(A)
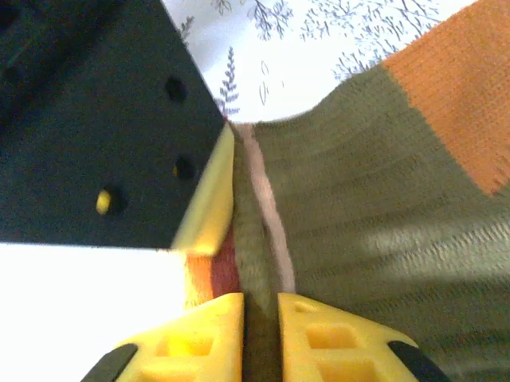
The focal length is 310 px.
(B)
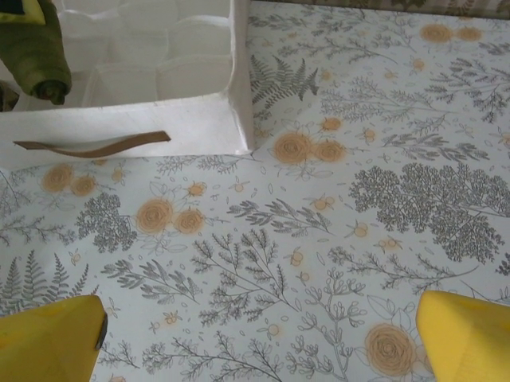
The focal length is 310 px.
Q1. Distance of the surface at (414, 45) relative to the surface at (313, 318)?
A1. around 37.4 cm

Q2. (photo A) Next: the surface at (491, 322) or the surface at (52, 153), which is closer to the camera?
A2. the surface at (52, 153)

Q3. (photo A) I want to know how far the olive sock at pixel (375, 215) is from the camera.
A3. around 9.6 cm

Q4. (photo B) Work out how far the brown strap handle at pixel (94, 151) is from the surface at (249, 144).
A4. around 16.6 cm

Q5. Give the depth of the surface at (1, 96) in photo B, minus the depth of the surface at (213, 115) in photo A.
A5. 27.1 cm

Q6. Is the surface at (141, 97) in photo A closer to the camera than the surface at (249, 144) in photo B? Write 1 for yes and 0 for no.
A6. 1

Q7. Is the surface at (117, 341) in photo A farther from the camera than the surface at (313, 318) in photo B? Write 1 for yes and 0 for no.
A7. 0

